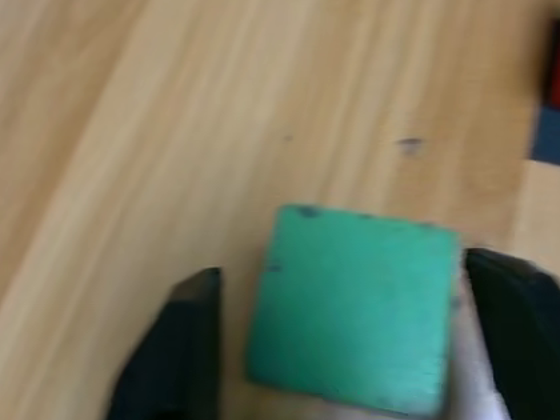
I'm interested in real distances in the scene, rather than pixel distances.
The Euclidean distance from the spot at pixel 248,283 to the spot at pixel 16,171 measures 85 millimetres.
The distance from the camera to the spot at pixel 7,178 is 170 millimetres.
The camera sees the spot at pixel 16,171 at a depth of 170 millimetres.
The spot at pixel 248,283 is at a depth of 155 millimetres.
